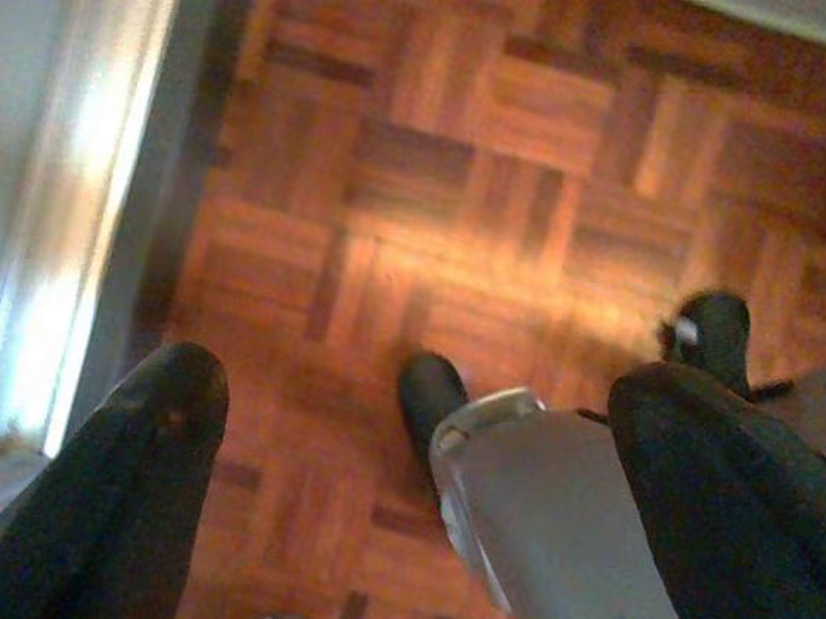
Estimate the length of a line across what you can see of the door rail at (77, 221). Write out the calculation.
Actual size ~ 8.0 cm
Edge pixels: (19, 206), (114, 231)
Size in the image = sqrt((114 - 19)**2 + (231 - 206)**2) = 98 px
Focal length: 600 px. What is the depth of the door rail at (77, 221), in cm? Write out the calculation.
Distance from the camera = focal length * actual size / size in the image = 600 * 8.0 / 98 = 49.0 cm
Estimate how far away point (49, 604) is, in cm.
5.5
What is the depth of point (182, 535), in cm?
8.3
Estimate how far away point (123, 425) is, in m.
0.07
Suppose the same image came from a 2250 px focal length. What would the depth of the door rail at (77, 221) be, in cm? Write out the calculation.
Distance from the camera = focal length * actual size / size in the image = 2250 * 8.0 / 98 = 183.7 cm
